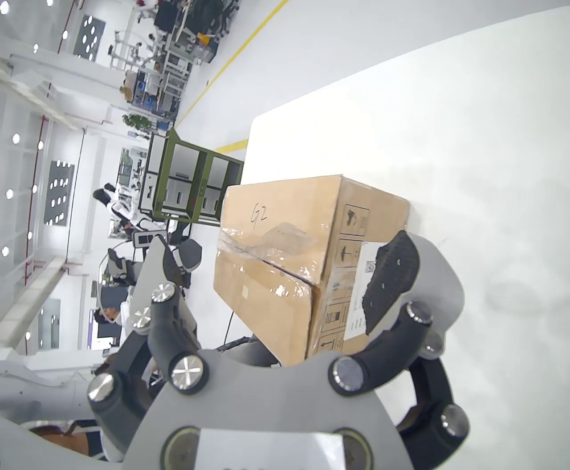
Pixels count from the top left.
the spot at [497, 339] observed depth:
8.4 inches
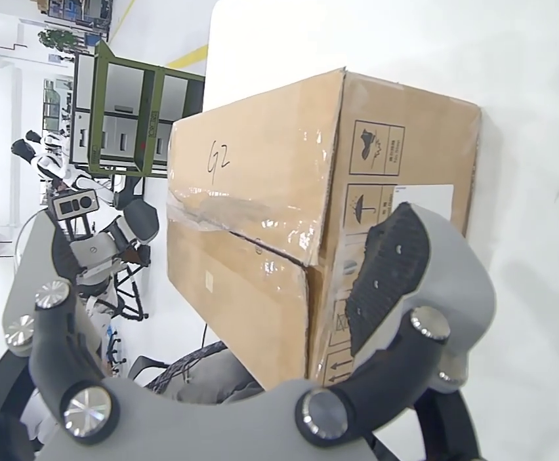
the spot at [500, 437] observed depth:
11.2 inches
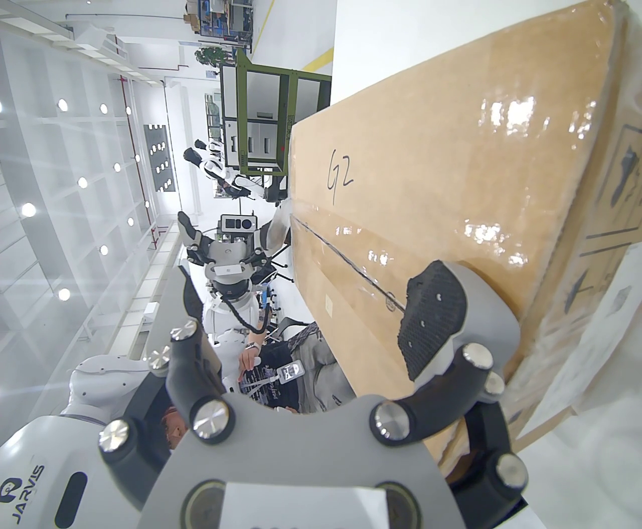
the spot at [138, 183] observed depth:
232.1 inches
